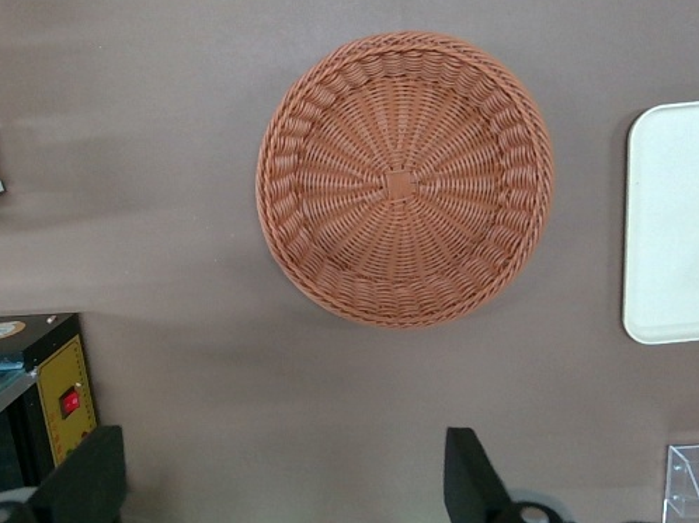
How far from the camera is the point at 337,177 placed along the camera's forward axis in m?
0.580

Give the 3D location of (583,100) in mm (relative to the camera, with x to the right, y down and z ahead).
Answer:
(244, -169, 576)

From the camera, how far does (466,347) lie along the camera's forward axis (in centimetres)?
64.1

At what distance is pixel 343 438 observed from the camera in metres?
0.669

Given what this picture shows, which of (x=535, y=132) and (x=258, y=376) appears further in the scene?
(x=258, y=376)

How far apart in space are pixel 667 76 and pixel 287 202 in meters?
0.415

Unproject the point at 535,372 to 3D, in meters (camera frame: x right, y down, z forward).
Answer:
(0.219, 0.131, 0.650)

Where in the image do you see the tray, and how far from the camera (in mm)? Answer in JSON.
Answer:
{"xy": [696, 220], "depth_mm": 608}

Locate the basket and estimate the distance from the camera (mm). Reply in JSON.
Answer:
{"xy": [403, 181], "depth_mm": 580}

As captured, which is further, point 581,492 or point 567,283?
point 581,492

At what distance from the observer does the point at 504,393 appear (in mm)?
656

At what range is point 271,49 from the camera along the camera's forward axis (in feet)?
1.836

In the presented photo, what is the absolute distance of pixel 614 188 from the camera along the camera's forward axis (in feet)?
1.965

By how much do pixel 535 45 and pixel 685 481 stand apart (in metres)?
0.556

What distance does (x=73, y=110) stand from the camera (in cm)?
57.1

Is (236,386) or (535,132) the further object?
(236,386)

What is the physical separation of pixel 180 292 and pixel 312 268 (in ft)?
0.536

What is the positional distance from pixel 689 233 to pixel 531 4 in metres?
0.304

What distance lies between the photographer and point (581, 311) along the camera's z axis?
0.633 m
